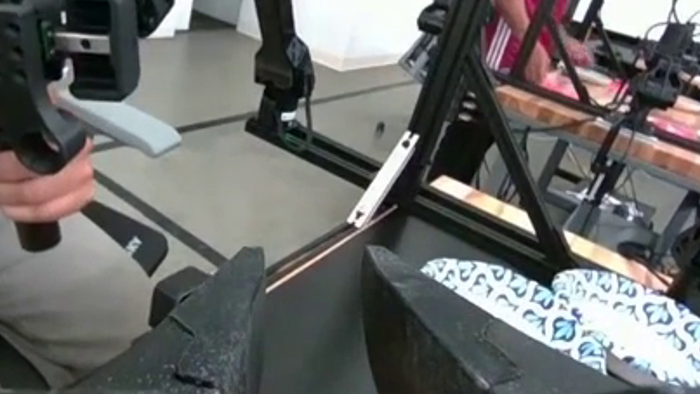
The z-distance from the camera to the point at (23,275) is 0.76 m.
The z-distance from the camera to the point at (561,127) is 1.86 m.
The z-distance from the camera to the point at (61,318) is 0.78 m.
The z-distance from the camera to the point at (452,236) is 0.79 m.
